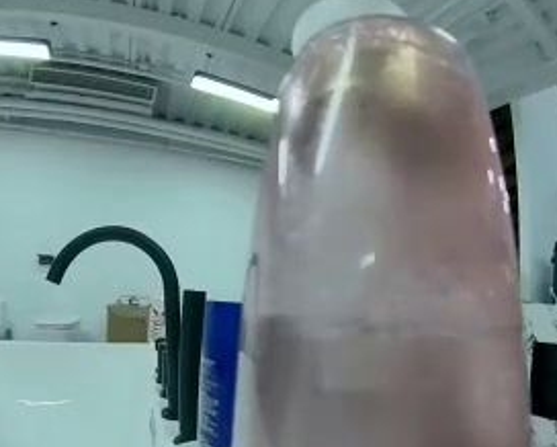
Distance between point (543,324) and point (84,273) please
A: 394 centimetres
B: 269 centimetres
A
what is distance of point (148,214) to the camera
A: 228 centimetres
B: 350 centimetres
B
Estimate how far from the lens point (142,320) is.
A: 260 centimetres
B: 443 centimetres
A
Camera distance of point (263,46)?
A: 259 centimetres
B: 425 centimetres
A
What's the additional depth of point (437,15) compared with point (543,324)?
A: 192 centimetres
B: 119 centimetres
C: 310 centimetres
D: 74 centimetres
D
